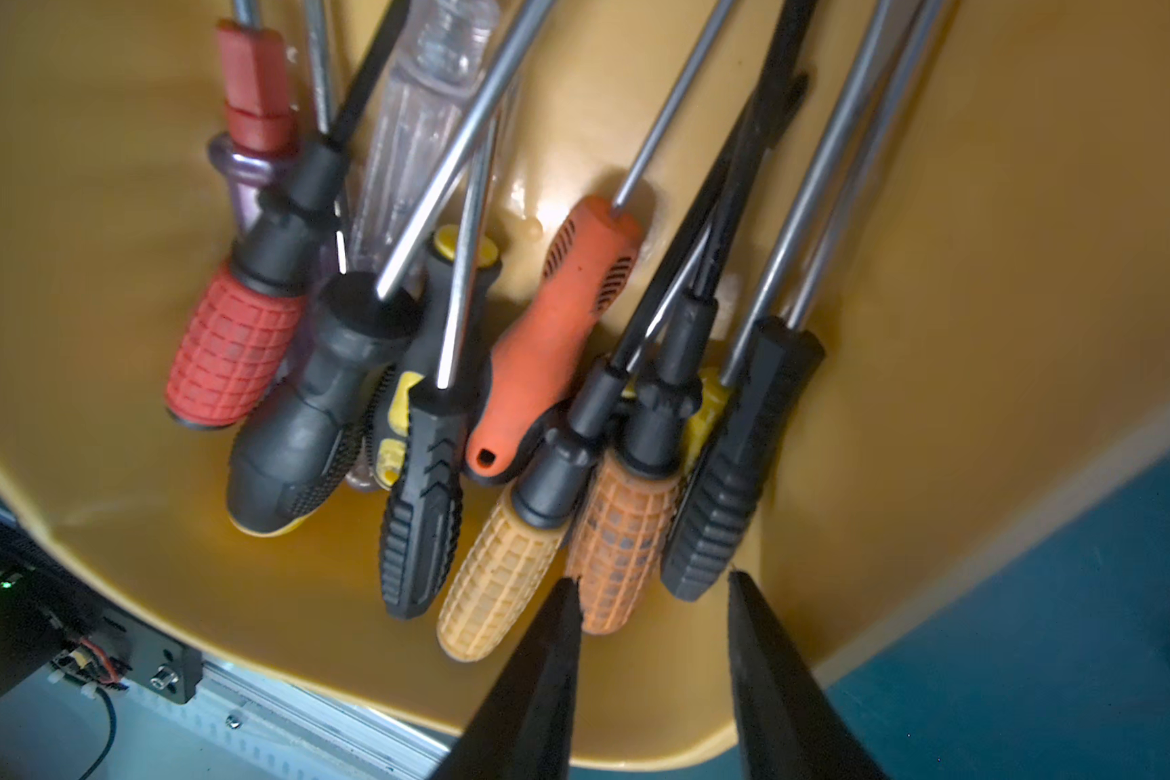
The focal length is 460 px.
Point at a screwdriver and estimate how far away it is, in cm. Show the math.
Position in the image: (593, 252)
Endpoints: (575, 205), (642, 240)
Size in pixels = √((642 − 575)² + (240 − 205)²) = 76 px
Real size ≈ 1.7 cm
Distance = focal length × real size / size in pixels = 460 × 1.7 / 76 = 10.3 cm
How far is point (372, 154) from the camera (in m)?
0.101
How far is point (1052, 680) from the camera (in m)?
0.162
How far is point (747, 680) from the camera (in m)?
0.080
